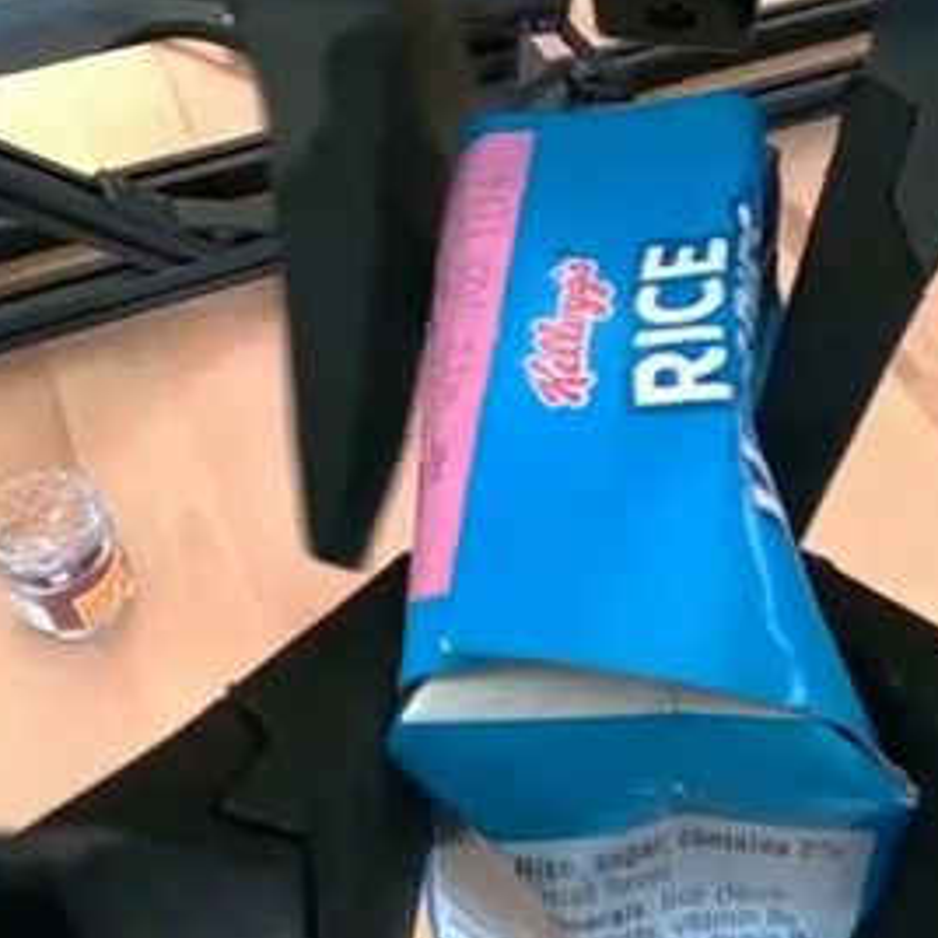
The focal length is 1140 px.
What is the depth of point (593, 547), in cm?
8.1
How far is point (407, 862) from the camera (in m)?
0.086
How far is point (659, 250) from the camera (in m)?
0.100
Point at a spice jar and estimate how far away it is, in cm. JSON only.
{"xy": [50, 537], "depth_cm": 37.1}
